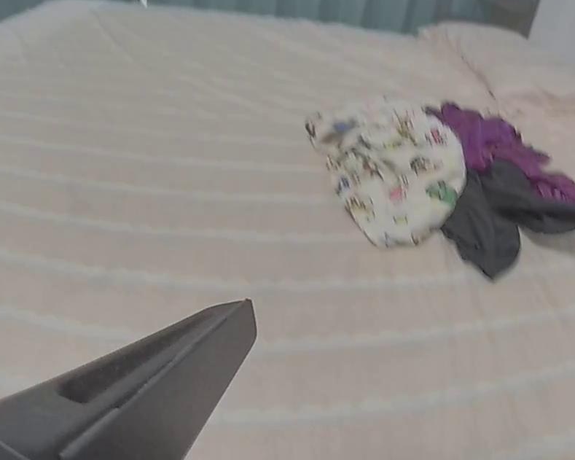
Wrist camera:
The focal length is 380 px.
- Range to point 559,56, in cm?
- 100.3 centimeters
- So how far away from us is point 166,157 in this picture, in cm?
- 64.8 centimeters
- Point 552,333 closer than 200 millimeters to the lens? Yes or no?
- no
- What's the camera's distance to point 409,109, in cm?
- 62.0 centimeters
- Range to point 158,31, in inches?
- 43.5 inches
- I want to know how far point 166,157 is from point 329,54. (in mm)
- 650 millimeters
